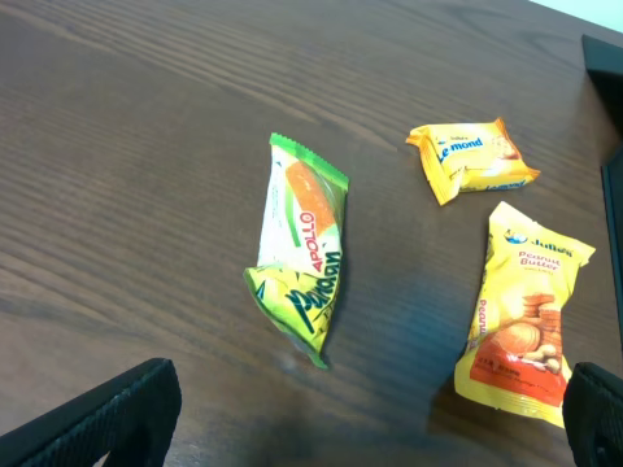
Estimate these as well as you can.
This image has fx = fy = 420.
**In a coordinate system for this image where y increases upward, would the yellow packet located at (512, 367) get a higher y value than the green packet located at (292, 279)?**
no

**Were the photo reflected across its horizontal midline, where would the yellow packet located at (512, 367) end up, right or left?**
right

**If the green packet located at (292, 279) stays put and the yellow packet located at (512, 367) is nudged so they separate, which way is the yellow packet located at (512, 367) nudged, left or right, as the camera sees it?**
right

**Reading the photo as a north-up map, which of the green packet located at (292, 279) or the yellow packet located at (512, 367) would you reach first when walking in from its southern edge?**
the yellow packet

